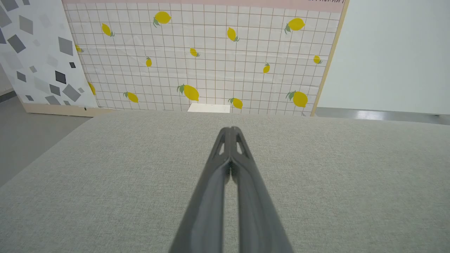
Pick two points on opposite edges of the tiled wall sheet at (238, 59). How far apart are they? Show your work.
True size: about 121.7 cm
Edge pixels: (79, 54), (326, 62)
Size in pixels = sqrt((326 - 79)^2 + (62 - 54)^2) = 247 px
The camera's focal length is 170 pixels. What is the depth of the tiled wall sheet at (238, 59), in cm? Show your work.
Distance = focal length * true size / size in pixels = 170 * 121.7 / 247 = 83.8 cm
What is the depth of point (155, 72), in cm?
87.1
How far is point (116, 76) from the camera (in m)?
0.892
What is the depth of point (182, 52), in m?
0.814
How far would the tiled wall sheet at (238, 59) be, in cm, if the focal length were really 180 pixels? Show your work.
Distance = focal length * true size / size in pixels = 180 * 121.7 / 247 = 88.7 cm
